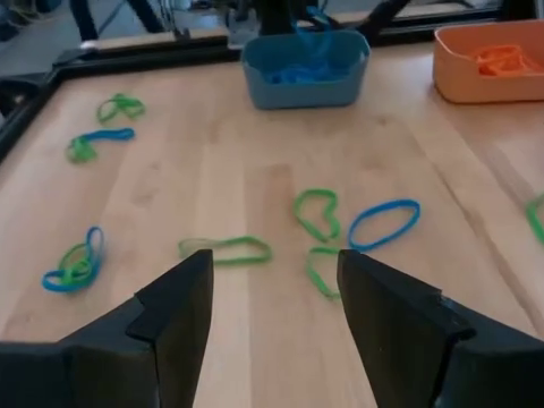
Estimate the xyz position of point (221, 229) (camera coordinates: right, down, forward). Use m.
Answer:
(-0.046, 0.023, 0.327)

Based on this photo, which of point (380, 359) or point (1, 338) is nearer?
point (380, 359)

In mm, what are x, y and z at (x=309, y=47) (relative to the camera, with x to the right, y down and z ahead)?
(51, -213, 504)

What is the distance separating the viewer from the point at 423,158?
0.39 meters

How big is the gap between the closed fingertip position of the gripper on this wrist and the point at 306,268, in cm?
18.6

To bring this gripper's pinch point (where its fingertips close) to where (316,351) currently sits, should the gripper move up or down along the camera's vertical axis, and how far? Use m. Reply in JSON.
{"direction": "down", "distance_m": 0.077}

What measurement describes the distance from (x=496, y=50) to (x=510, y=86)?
0.06 m

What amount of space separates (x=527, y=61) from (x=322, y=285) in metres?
0.41

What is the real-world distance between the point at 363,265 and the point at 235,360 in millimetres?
177

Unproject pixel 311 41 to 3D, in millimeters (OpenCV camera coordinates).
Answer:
(52, -219, 501)

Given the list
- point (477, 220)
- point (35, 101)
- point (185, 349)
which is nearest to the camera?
point (185, 349)

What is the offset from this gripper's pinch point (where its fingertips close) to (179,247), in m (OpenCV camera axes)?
(-0.082, 0.018, 0.203)

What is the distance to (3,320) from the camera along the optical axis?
0.27 metres

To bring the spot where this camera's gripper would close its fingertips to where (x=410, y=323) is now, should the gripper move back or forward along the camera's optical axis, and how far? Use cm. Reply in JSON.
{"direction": "back", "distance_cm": 3.8}

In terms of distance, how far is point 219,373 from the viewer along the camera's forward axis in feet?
0.77

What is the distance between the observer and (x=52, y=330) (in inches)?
10.22

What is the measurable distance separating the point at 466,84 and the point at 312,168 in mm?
213

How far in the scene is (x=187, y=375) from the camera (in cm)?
7.4

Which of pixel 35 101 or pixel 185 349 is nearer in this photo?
pixel 185 349

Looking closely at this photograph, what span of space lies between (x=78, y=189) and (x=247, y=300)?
0.23 meters

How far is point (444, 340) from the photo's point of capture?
0.06 m

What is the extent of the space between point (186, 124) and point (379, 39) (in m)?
0.35

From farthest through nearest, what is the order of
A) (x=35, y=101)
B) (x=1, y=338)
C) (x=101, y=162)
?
(x=35, y=101), (x=101, y=162), (x=1, y=338)

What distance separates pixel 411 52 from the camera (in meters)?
0.57

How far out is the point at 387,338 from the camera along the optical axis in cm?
8.1

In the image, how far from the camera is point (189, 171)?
39.1cm
